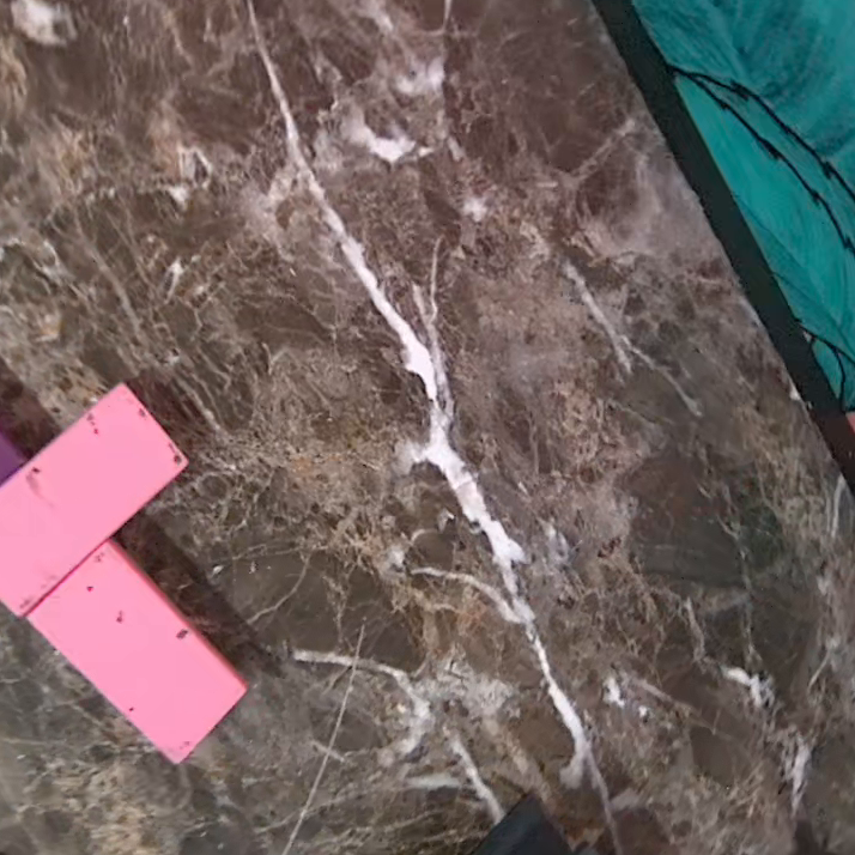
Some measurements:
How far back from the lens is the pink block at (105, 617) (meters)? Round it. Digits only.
0.23
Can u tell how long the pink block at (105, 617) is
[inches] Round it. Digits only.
2
